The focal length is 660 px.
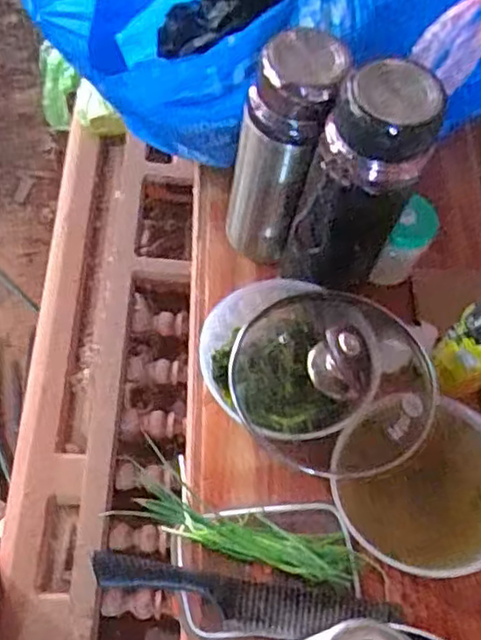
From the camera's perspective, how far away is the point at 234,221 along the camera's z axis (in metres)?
0.833

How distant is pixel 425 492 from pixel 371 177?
0.313m

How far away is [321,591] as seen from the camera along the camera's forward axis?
62.5 cm

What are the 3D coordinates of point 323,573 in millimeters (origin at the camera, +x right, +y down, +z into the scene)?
(80, 241, 615)

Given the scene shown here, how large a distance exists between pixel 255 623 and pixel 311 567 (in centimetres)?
7.6

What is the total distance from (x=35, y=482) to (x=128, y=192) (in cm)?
48.3

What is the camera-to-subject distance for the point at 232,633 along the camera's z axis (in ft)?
1.930

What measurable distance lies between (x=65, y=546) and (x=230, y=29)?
656 millimetres

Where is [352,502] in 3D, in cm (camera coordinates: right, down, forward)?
(11.7, 19.3, 69.1)

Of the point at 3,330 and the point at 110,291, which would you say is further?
the point at 3,330

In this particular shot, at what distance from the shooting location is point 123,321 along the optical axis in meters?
0.998

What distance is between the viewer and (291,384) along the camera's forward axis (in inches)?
27.69

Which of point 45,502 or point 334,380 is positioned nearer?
point 334,380

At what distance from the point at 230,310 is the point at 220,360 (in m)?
0.054

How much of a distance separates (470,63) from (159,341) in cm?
51.0

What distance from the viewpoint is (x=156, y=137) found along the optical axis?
2.784 ft

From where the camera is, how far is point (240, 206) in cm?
81.9

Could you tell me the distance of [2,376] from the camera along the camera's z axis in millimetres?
1468

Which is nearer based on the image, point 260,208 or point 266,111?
point 266,111

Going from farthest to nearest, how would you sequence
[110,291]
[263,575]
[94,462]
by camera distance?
[110,291] > [94,462] > [263,575]

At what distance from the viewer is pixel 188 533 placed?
628 mm

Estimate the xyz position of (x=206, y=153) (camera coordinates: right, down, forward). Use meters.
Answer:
(-0.044, -0.201, 0.856)

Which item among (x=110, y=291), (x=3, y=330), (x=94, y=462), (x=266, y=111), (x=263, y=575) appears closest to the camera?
(x=263, y=575)
